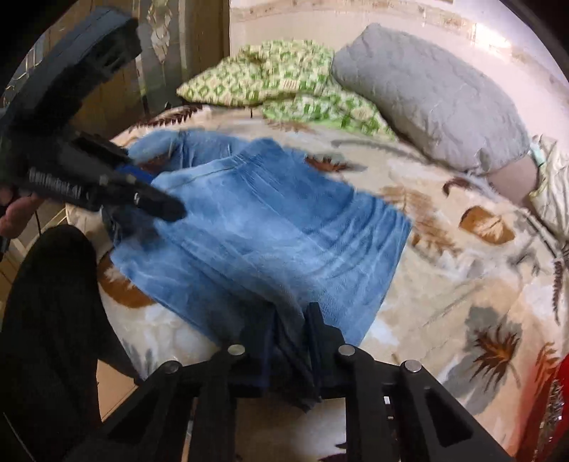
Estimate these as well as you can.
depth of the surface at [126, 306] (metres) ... 0.163
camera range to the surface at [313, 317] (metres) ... 0.098
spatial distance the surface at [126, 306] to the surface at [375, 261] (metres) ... 0.224
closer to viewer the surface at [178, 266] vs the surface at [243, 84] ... surface at [178, 266]
